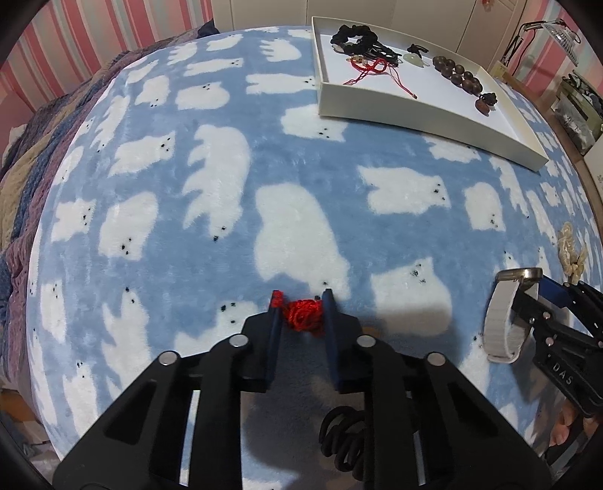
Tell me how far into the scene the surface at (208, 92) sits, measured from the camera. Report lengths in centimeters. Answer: 18.5 cm
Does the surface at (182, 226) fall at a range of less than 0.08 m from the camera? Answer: Nope
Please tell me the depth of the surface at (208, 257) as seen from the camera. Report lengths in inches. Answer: 5.2 in
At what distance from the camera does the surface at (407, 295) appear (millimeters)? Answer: 130 mm
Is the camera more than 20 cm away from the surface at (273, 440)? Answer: Nope
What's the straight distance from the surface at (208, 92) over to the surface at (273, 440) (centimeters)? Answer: 28.7 cm
